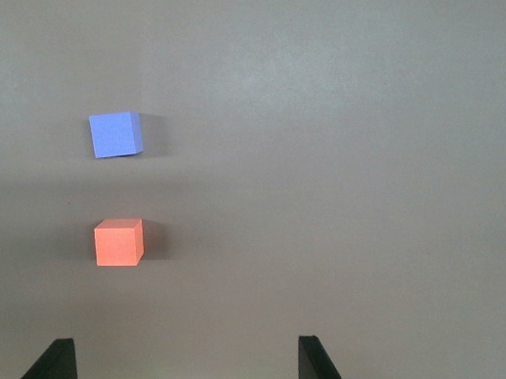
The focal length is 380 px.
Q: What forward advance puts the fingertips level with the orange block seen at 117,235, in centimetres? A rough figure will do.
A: To be level with the orange block seen at 117,235, the gripper must still advance 41 centimetres.
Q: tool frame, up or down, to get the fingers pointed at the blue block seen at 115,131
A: For pointing at the blue block seen at 115,131, the required vertical shift in the gripper's own frame is up.
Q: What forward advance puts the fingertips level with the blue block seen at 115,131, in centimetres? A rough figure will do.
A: To be level with the blue block seen at 115,131, the gripper must still advance 39 centimetres.
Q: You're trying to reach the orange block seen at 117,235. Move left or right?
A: Relative to the end effector, the orange block seen at 117,235 falls on the left.
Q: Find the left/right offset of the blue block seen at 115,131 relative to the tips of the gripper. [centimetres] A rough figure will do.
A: The horizontal offset in the image from the tool tip to the blue block seen at 115,131 is 12 centimetres to the left.
